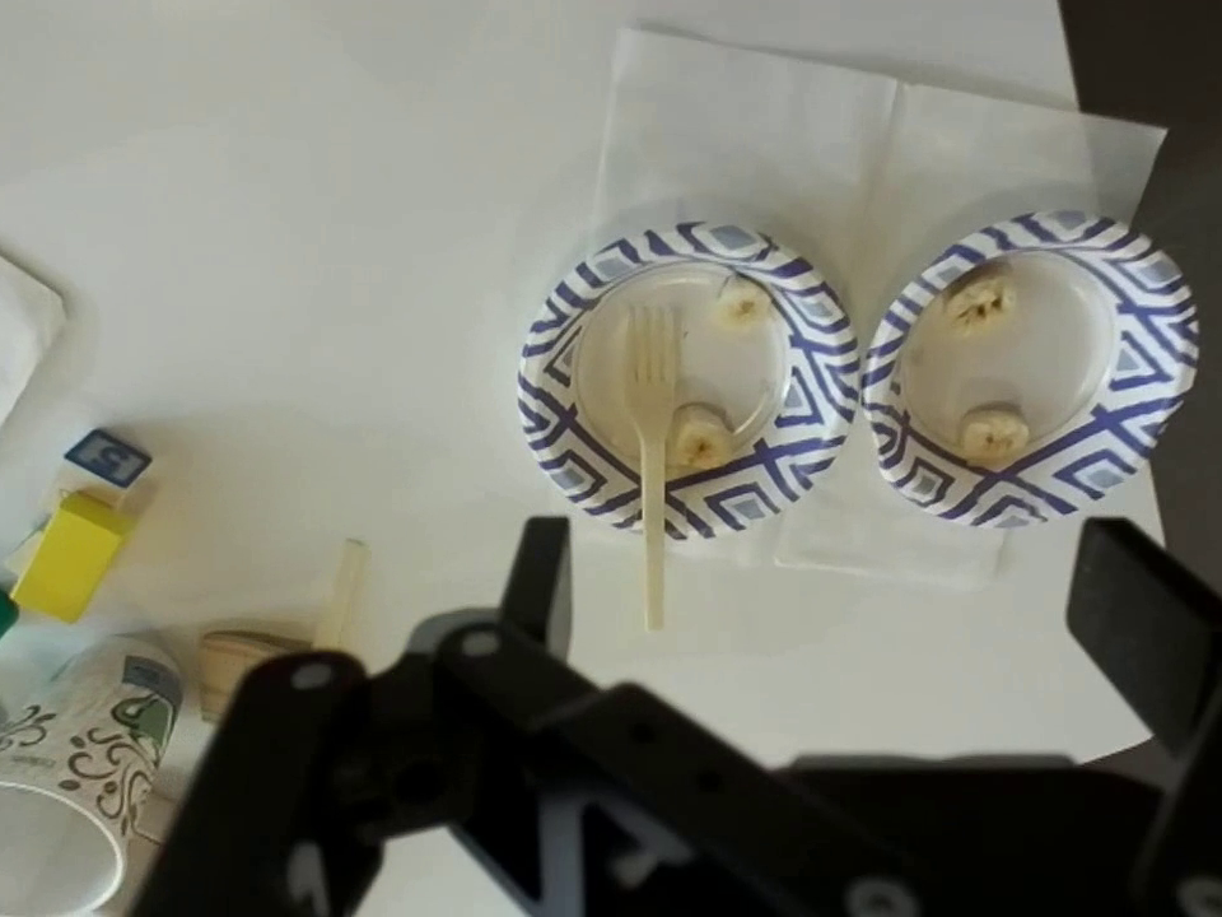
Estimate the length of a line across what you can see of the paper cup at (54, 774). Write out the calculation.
Real size ≈ 7.9 cm
Edge pixels: (7, 723), (125, 850)
Apparent size = √((125 - 7)² + (850 - 723)²) = 173 px
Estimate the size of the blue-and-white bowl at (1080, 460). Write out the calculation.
Real size ≈ 14.9 cm
Edge pixels: (866, 406), (1198, 330)
Apparent size = √((1198 - 866)² + (406 - 330)²) = 341 px
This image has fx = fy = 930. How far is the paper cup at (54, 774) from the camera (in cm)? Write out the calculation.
Distance = focal length · real size / apparent size = 930 · 7.9 / 173 = 42.5 cm
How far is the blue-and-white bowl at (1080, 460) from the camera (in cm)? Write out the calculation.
Distance = focal length · real size / apparent size = 930 · 14.9 / 341 = 40.6 cm
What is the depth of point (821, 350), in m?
0.410
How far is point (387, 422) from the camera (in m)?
0.444
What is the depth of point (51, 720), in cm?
42.5
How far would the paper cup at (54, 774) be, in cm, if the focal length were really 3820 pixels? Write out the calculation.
Distance = focal length · real size / apparent size = 3820 · 7.9 / 173 = 174.4 cm
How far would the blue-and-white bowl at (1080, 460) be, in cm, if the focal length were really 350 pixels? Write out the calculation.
Distance = focal length · real size / apparent size = 350 · 14.9 / 341 = 15.3 cm
